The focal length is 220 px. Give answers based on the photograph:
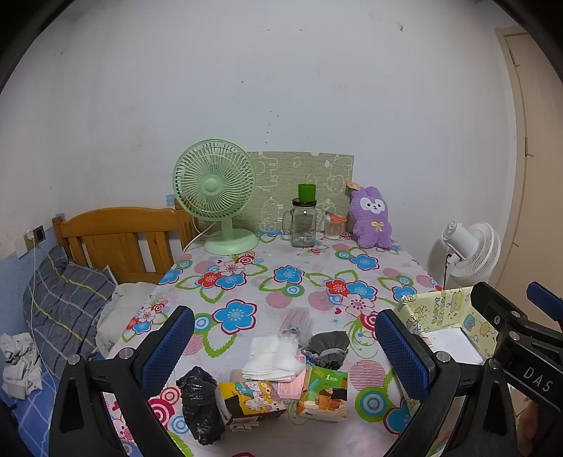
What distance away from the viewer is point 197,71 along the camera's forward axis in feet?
1.73

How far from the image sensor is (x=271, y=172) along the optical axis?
0.70 metres

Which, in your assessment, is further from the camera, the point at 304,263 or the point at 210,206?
the point at 304,263

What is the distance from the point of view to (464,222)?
77.7 centimetres

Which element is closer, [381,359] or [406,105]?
[381,359]

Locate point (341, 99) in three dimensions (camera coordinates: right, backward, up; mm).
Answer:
(195, -593, 496)

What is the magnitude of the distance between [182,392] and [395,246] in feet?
2.31

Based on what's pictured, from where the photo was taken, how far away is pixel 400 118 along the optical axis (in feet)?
2.01

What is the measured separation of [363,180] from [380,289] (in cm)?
42.8

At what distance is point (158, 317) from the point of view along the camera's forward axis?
35.9 cm

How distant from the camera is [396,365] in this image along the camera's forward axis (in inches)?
2.99

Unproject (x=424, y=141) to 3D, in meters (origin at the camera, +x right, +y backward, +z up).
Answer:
(0.547, -0.640, 0.407)

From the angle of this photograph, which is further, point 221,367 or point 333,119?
point 333,119

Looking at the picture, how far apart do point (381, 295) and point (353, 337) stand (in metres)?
0.15

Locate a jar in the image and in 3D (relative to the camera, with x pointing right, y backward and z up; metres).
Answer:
[303,225], at (0.057, -0.630, 0.060)

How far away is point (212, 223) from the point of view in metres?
0.77

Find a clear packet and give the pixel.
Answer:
(297, 322)

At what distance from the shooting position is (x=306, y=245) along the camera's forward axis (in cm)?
65.2

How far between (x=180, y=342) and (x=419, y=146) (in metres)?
0.91

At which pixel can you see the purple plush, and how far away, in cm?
[372, 218], 64.1 cm
